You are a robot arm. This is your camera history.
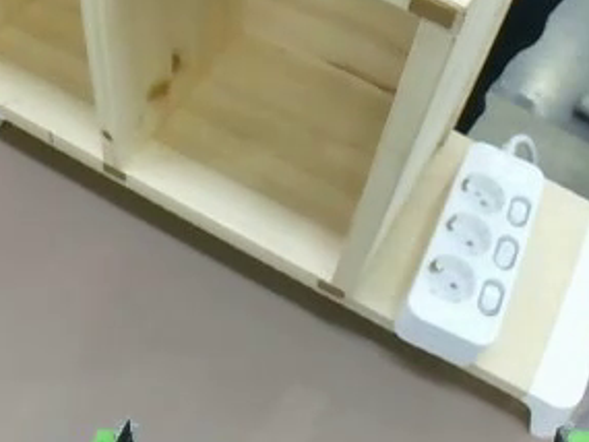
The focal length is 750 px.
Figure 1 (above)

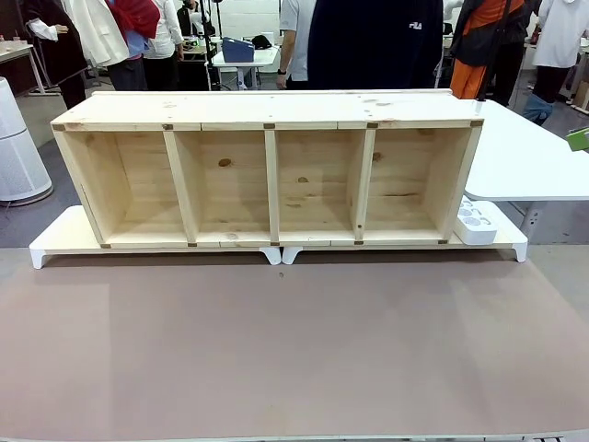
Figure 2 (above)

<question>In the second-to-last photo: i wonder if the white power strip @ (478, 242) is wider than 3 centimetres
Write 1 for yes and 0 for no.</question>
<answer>1</answer>
